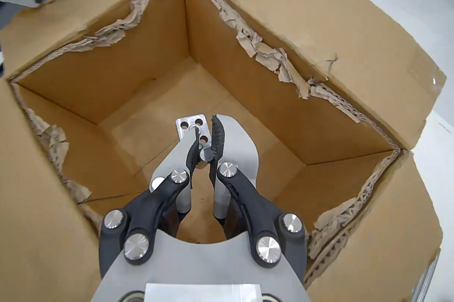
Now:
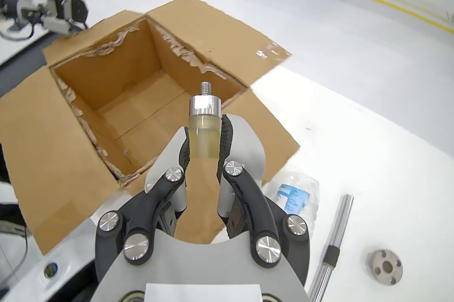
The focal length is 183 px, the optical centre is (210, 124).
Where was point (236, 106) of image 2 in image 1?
[390, 190]
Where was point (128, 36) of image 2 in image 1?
[150, 7]
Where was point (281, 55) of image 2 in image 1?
[438, 81]
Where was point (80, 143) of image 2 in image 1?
hidden
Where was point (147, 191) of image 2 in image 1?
on the gripper
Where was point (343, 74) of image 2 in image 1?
hidden
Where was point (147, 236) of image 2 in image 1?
on the gripper
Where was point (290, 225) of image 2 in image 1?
on the gripper
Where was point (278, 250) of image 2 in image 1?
on the gripper
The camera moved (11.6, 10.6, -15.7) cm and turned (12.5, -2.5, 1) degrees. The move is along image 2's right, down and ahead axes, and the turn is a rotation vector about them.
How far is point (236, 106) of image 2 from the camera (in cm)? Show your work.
Match in image 1: (390, 190)
Lens distortion: too large to triangulate
Estimated depth ≈ 27.3 cm
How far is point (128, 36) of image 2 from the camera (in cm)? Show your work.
Match in image 1: (150, 7)
Lens distortion: small
Without the rotation = (150, 7) rotated by (-12.5, 2.5, -1) degrees = (163, 59)
Disparity in x = 163 - 128 = 35 px
Pixels from centre = 163 - 210 = -47 px
Depth = (focal length * move right - pixels from centre * move ahead) / disparity = (183 * 11.6 - (-47) * (-15.7)) / 35 = (2122.8 - 737.9) / 35 = 1384.9 / 35 = 39.6 cm
